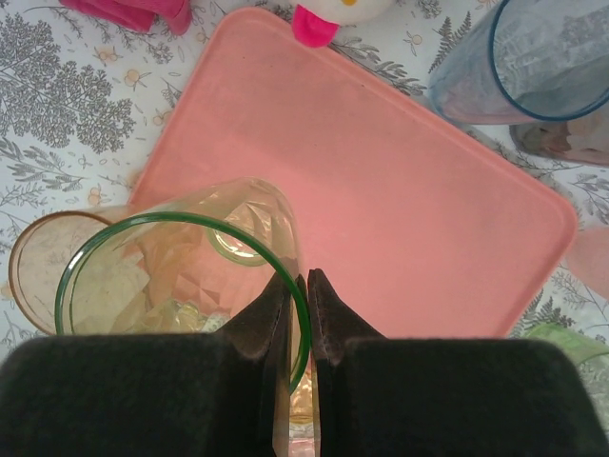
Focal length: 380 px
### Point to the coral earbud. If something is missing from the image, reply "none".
none

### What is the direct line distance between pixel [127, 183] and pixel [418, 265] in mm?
289 mm

